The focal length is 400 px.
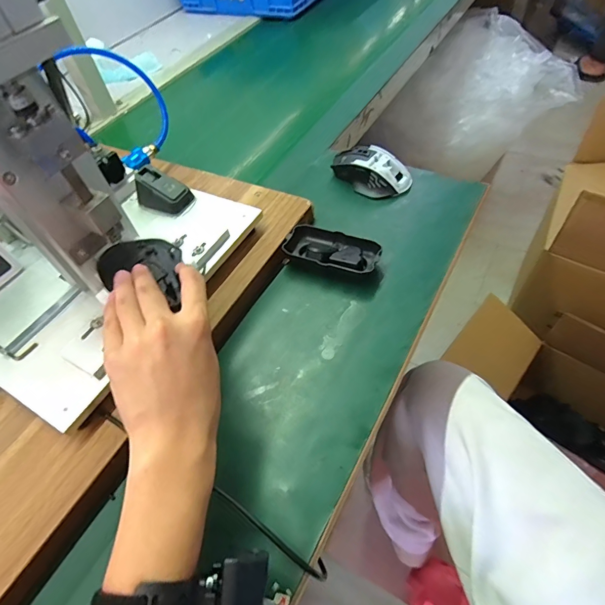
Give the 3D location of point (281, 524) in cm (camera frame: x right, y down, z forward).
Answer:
(-1.7, 17.8, 31.9)

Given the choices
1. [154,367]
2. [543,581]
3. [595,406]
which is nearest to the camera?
[154,367]

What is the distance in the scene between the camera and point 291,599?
29.2 cm

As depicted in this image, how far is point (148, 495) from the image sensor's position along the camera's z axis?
0.816 feet

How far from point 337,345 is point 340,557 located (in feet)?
2.288

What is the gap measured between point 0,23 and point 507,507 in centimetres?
57.6

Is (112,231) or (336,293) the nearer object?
(112,231)

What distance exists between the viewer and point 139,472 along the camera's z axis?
0.842 ft

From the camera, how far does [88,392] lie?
353mm

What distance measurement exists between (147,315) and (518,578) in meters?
0.442

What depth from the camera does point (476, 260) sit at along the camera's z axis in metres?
1.426

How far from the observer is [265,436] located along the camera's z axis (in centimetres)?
36.5

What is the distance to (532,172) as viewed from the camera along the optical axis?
5.660 feet

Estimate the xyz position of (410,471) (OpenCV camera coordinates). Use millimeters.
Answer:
(162, 254, 598)

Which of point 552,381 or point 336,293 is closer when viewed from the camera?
point 336,293

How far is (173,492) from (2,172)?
26.0 cm

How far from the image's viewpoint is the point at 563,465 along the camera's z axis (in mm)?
436

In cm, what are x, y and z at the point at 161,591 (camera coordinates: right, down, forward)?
(-8.0, 16.4, 22.6)

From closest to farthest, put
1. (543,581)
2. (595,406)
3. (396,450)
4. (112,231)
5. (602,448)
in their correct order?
(112,231) → (543,581) → (396,450) → (602,448) → (595,406)

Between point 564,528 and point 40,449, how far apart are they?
0.505 metres

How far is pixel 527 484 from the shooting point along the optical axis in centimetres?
42.6

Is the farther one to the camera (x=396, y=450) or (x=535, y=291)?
(x=535, y=291)

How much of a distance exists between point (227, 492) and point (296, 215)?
12.68 inches
